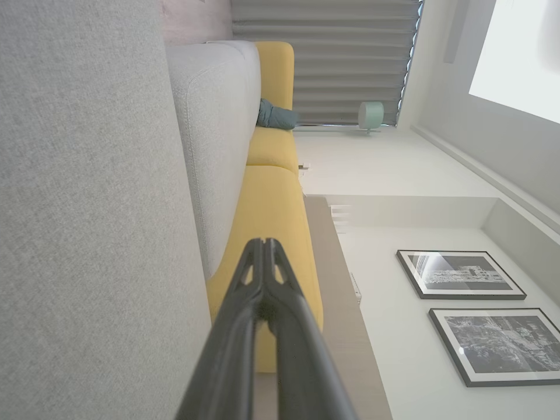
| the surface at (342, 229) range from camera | 223.0 cm |
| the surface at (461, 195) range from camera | 220.6 cm |
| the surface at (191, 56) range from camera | 76.0 cm |
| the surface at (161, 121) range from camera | 31.6 cm |
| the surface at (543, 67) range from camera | 205.7 cm |
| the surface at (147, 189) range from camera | 27.3 cm |
